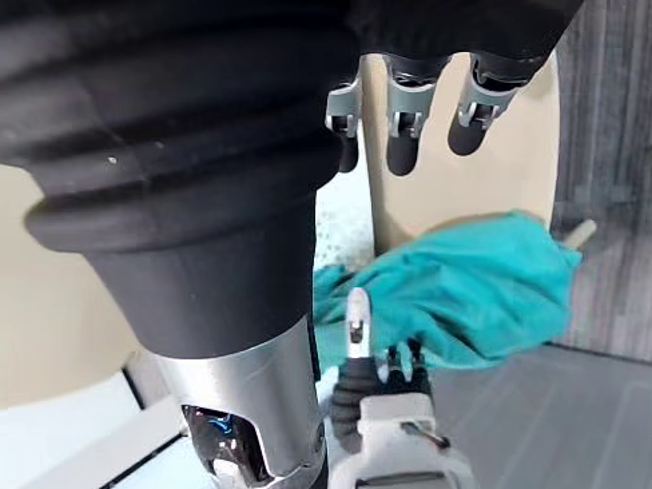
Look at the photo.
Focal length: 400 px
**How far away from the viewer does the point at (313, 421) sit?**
Along the camera's viewing axis, the point at (313, 421) is 8.2 centimeters out.

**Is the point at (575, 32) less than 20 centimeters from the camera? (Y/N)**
N

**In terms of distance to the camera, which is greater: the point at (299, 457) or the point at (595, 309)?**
As for the point at (299, 457) and the point at (595, 309), the farther away is the point at (595, 309).

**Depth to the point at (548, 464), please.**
From where the picture was taken, the point at (548, 464) is about 46.0 centimeters away.

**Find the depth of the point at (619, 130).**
The camera's distance to the point at (619, 130) comes out to 54.0 centimeters.

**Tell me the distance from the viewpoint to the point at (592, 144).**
From the lens, the point at (592, 144) is about 56.6 centimeters away.

